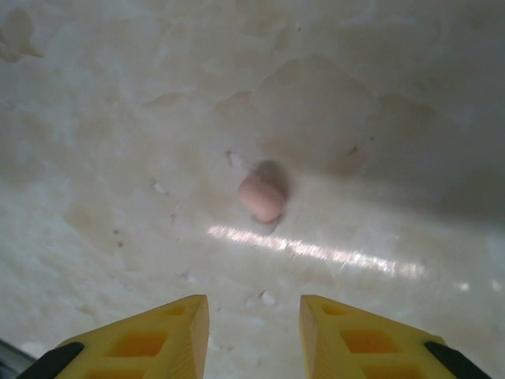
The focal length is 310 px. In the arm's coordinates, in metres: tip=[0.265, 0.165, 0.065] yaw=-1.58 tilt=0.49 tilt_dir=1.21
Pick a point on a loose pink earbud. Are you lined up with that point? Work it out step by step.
Loose pink earbud: pixel (262, 198)
Spot straight below the gripper: (307, 240)
Offset right in the image ≈ -0.017 m
Offset up in the image ≈ 0.021 m
Image right, in the arm's axes = (cos(yaw), sin(yaw)) = (cos(-1.58), sin(-1.58)) = (-0.009, -1.000)
Image up, in the arm's axes = (-sin(yaw), cos(yaw)) = (1.000, -0.009)
Move = offset right × image right + offset up × image up = -0.017 × (-0.009, -1.000) + 0.021 × (1.000, -0.009) = (0.021, 0.017) m
Target = tip + move = (0.265, 0.165) + (0.021, 0.017) = (0.286, 0.182) m
Length of the move = √(0.021² + 0.017²) = 0.027 m
Lined up (within 0.02 m)? 0.027 ≥ 0.02, so no
